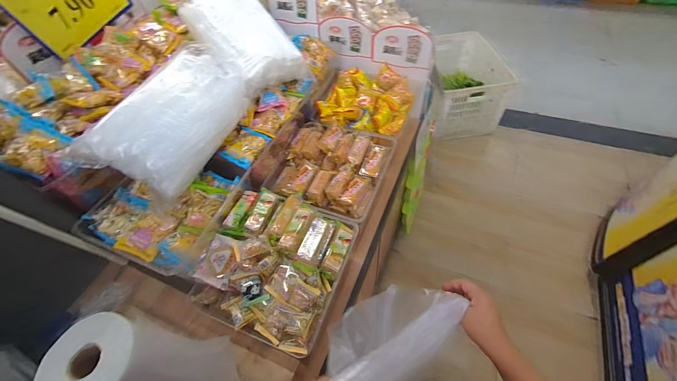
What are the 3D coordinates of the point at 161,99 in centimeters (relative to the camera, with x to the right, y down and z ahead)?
(-37.3, -19.2, 60.8)

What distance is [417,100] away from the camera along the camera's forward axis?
1.05m

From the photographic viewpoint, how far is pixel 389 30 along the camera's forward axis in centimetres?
96.4

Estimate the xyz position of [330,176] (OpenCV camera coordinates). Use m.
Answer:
(-0.020, -0.038, 0.783)

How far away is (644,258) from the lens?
127.8 centimetres

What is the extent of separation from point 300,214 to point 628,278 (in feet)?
5.33

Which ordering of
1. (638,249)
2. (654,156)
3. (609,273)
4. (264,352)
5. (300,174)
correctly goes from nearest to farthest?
(264,352)
(300,174)
(638,249)
(609,273)
(654,156)

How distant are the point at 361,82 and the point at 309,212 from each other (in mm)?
561

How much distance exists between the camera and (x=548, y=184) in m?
2.08

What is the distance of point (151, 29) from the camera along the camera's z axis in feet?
2.73

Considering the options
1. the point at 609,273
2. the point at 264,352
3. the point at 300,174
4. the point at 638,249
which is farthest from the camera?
the point at 609,273

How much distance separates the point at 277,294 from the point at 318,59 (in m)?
0.74

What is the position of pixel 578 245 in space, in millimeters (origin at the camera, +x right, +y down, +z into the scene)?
(1338, 306, 1604)

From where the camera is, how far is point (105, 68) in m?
0.76

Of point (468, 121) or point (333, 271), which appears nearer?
point (333, 271)

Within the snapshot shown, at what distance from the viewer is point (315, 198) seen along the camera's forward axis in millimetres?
751

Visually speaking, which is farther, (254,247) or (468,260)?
(468,260)

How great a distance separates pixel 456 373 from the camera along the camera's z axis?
124.6 centimetres

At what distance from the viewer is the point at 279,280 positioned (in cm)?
60.4

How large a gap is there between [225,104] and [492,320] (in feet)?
2.21

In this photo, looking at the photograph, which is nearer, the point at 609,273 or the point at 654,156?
the point at 609,273

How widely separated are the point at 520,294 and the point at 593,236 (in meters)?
0.62

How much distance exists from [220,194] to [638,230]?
1.82 metres
